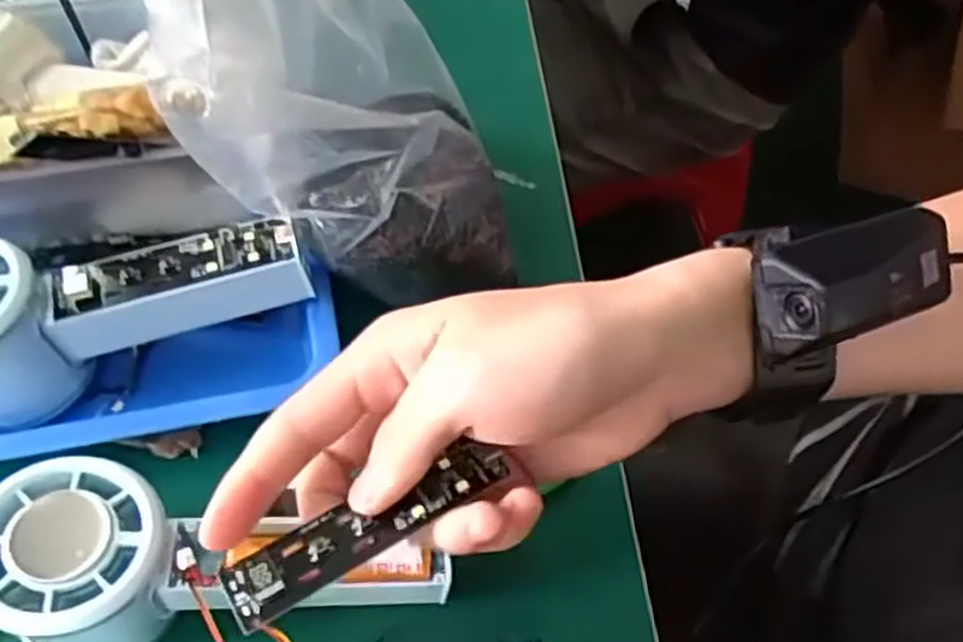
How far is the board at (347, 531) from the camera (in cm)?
25.2
